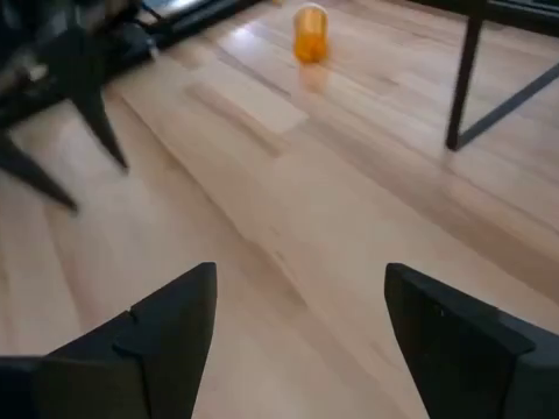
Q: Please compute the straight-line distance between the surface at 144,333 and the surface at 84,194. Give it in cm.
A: 36.9 centimetres
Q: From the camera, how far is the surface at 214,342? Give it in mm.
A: 251 millimetres
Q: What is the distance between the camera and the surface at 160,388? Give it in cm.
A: 6.4 centimetres
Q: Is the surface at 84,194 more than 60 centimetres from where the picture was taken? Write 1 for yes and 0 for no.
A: 0
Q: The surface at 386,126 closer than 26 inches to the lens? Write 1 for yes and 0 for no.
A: 1
